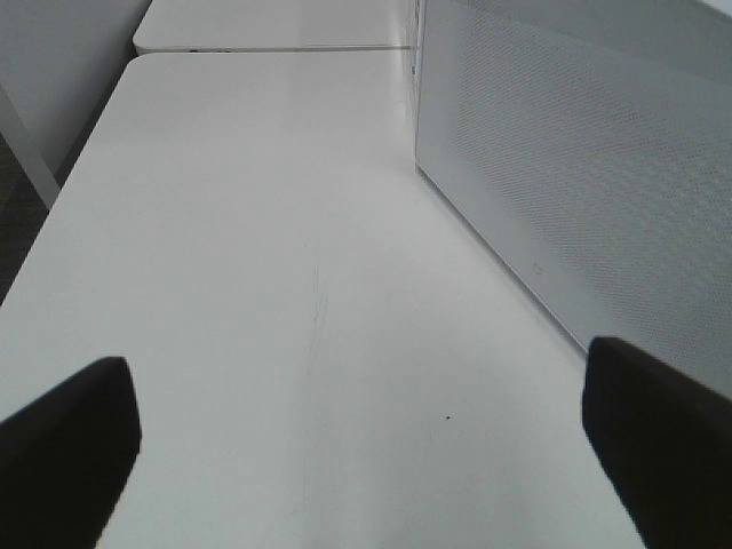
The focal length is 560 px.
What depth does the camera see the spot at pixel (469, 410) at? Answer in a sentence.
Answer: Along the camera's viewing axis, the spot at pixel (469, 410) is 388 millimeters out.
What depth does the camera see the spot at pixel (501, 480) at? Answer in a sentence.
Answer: Along the camera's viewing axis, the spot at pixel (501, 480) is 356 millimeters out.
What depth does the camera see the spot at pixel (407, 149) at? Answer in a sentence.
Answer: Along the camera's viewing axis, the spot at pixel (407, 149) is 576 millimeters out.
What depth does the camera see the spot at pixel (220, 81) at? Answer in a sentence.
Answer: Along the camera's viewing axis, the spot at pixel (220, 81) is 665 millimeters out.
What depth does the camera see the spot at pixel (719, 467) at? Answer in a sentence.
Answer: Along the camera's viewing axis, the spot at pixel (719, 467) is 81 millimeters out.
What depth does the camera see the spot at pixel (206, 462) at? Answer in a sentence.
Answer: Along the camera's viewing axis, the spot at pixel (206, 462) is 369 millimeters out.
